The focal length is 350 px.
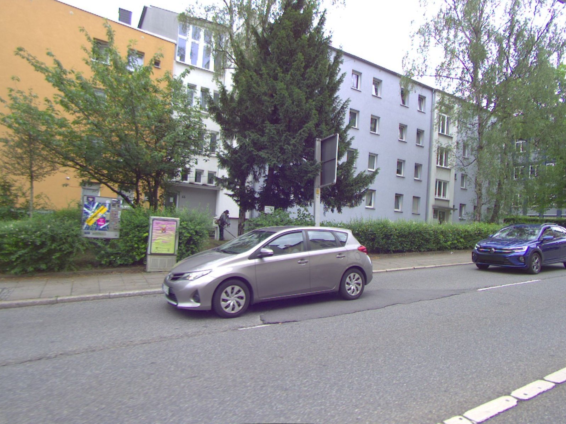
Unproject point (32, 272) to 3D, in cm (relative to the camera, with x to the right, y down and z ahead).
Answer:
(-585, 136, 810)

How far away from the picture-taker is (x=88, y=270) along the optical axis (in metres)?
8.68

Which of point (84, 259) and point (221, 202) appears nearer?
point (84, 259)

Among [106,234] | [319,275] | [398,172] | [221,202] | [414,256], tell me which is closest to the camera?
[319,275]

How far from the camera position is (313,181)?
472 inches

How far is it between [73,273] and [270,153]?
21.3 ft

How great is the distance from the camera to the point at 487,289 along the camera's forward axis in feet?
25.4

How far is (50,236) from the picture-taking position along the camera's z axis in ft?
26.9

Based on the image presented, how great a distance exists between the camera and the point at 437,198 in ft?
101

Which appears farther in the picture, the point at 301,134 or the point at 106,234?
the point at 301,134

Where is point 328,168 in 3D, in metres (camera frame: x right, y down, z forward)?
(1.52, -1.43, 11.73)

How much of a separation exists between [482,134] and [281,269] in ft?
57.1

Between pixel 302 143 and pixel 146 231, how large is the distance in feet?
19.8

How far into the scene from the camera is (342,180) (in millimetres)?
14165

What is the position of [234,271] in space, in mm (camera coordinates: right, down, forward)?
(-806, 949, 5736)

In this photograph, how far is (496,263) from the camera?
12.5 m

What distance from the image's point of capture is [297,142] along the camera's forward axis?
1113cm

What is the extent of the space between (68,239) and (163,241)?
2209mm

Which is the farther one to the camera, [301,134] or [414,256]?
[414,256]

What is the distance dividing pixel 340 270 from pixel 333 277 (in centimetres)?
29

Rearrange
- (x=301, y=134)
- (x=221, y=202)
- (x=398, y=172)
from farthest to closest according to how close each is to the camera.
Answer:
1. (x=398, y=172)
2. (x=221, y=202)
3. (x=301, y=134)

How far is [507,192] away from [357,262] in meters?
17.5

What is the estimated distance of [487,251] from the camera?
11240 mm
